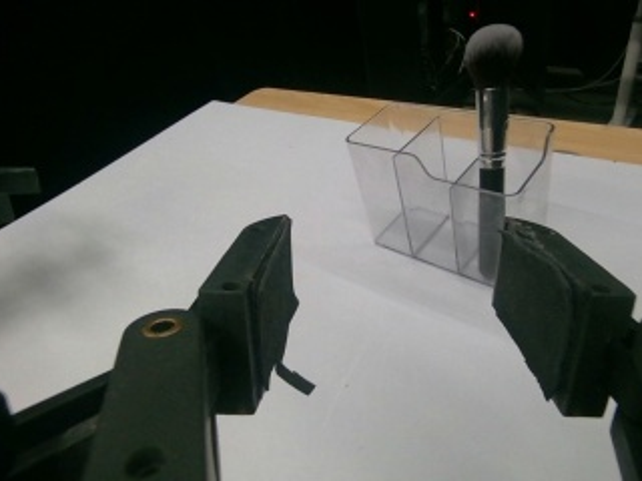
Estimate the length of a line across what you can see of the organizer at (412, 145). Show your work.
Physical size ≈ 13.2 cm
Edges: (359, 184), (546, 204)
Size in the image = √((546 - 359)² + (204 - 184)²) = 188 px
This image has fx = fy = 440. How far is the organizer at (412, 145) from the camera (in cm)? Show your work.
Depth = focal length × physical size / size in the image = 440 × 13.2 / 188 = 30.9 cm
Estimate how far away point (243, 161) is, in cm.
54.0
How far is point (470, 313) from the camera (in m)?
0.300
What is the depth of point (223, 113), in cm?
67.0
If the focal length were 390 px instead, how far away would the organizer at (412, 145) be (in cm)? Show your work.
Depth = focal length × physical size / size in the image = 390 × 13.2 / 188 = 27.4 cm
